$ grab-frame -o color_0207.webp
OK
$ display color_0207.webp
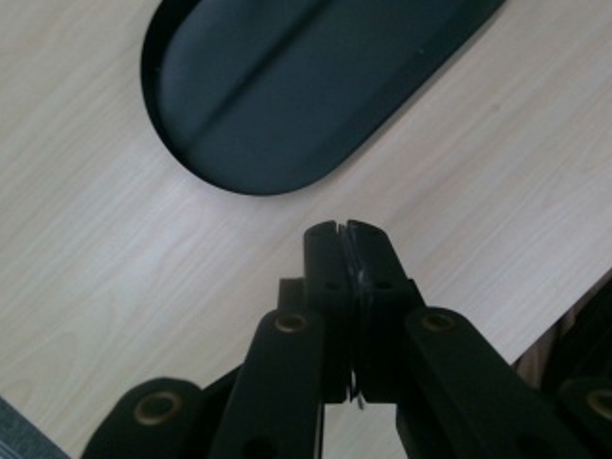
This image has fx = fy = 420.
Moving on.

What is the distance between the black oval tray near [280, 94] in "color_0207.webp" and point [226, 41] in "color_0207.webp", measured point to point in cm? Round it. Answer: 5
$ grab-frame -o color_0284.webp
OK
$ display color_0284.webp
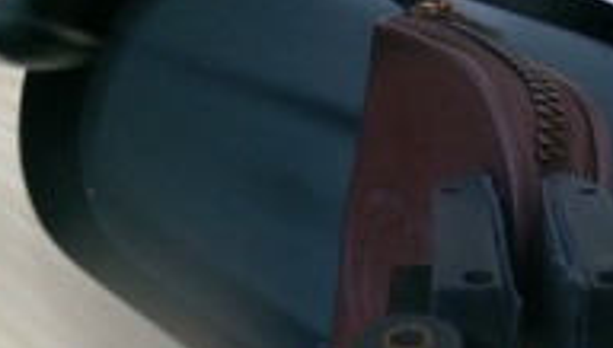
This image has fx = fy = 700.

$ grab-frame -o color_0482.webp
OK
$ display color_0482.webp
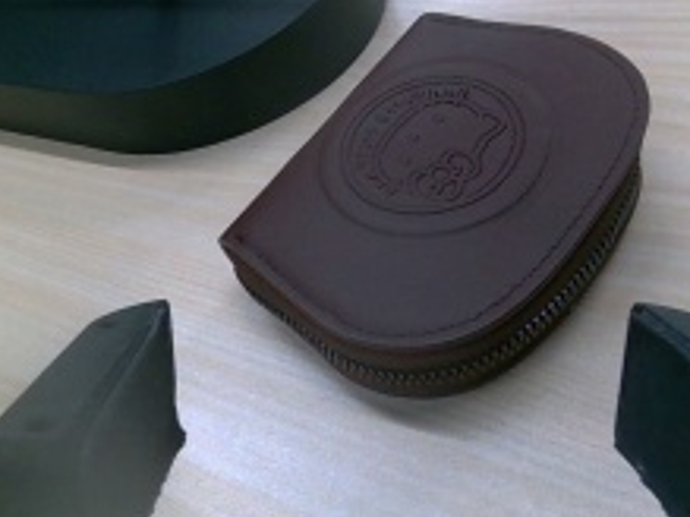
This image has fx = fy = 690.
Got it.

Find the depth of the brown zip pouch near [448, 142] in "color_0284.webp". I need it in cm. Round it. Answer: 14
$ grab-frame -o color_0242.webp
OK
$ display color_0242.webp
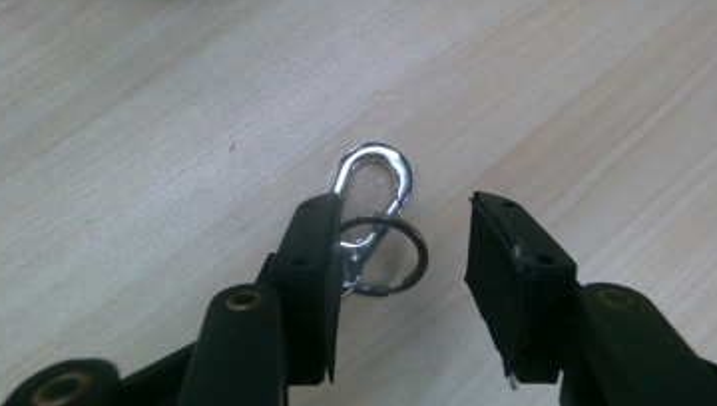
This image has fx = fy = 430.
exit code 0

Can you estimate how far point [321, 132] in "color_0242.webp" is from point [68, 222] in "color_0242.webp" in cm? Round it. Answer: 8
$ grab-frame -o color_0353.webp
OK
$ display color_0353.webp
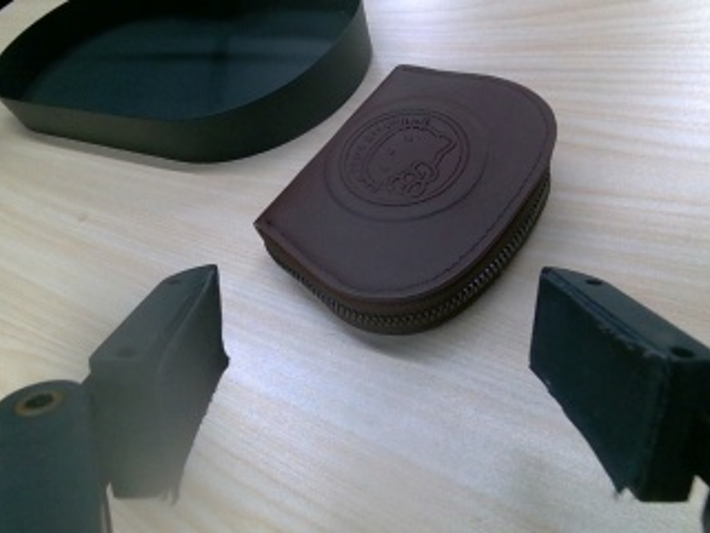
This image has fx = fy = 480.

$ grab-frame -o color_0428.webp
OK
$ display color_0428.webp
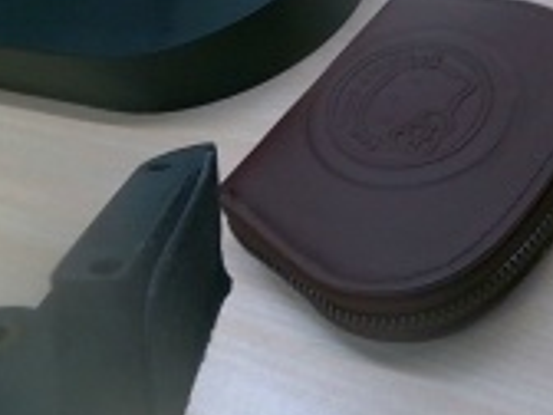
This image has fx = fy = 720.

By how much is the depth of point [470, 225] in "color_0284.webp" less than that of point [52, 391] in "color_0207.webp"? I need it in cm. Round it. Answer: 21
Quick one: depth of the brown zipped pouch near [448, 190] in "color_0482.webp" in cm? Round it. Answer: 17
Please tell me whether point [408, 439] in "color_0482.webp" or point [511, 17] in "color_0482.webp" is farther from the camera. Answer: point [511, 17] in "color_0482.webp"
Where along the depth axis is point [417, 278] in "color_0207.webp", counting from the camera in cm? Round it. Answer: 31
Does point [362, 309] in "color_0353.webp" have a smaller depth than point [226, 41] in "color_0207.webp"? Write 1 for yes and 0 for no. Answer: 1
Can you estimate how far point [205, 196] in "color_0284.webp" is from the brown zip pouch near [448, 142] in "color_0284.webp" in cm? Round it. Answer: 16
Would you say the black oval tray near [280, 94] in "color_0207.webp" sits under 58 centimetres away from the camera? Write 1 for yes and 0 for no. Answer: 1
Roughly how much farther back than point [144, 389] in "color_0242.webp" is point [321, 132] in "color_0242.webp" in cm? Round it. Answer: 7
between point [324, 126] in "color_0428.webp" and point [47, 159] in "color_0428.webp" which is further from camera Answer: point [47, 159] in "color_0428.webp"
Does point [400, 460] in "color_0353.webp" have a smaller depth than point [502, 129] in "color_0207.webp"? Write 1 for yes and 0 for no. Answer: 1
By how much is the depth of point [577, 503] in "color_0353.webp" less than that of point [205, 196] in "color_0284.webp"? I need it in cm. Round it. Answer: 16
